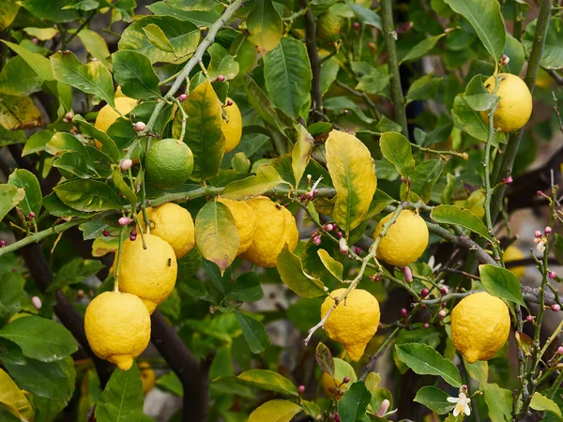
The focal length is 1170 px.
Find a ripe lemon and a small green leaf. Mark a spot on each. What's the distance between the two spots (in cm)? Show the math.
Ripe lemon: pixel (117, 327), depth ≈ 115.5 cm
Small green leaf: pixel (217, 234), depth ≈ 121.7 cm
Offset across the image ≈ 13.1 cm
Depth offset = 121.7 - 115.5 = 6.2 cm
Distance = sqrt(offset across the image^2 + depth offset^2) = sqrt(13.1^2 + 6.2^2) = 14.5 cm
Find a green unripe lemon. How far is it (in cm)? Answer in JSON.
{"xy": [169, 163], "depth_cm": 113.7}
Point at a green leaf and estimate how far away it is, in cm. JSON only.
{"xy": [350, 178], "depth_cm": 127.1}
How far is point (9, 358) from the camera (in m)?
1.480
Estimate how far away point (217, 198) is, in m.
1.253
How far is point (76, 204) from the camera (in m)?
1.195
